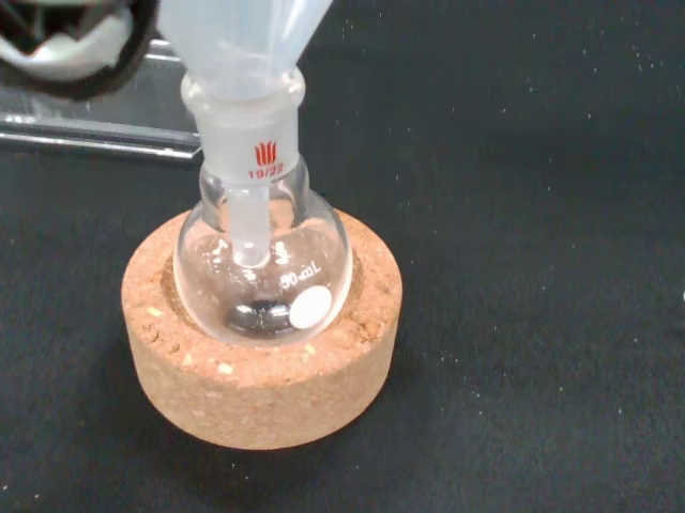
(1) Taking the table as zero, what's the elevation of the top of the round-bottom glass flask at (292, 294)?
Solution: about 6.5cm
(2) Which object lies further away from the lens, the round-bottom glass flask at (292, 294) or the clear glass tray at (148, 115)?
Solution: the clear glass tray
